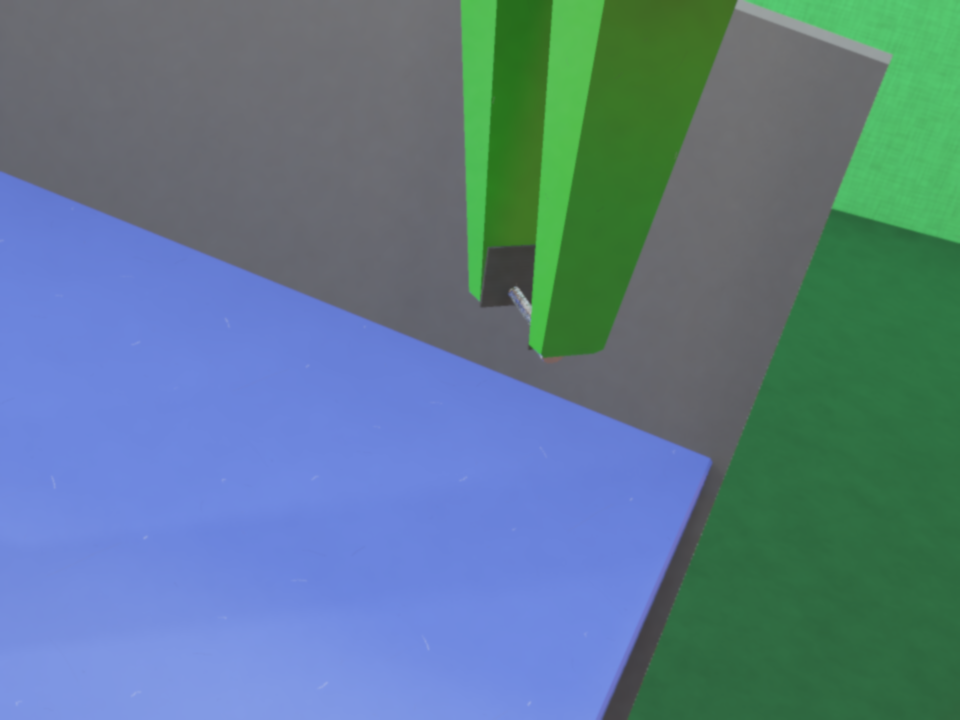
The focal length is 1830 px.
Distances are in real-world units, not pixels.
* **direct distance the spot at pixel x=501, y=138–the spot at pixel x=681, y=101:** 5.1cm.
* **estimated depth of the spot at pixel x=681, y=101:** 39.2cm.
* **the spot at pixel x=167, y=640 distance to camera:** 85.9cm.
* **direct distance the spot at pixel x=455, y=260–the spot at pixel x=176, y=61:** 21.2cm.
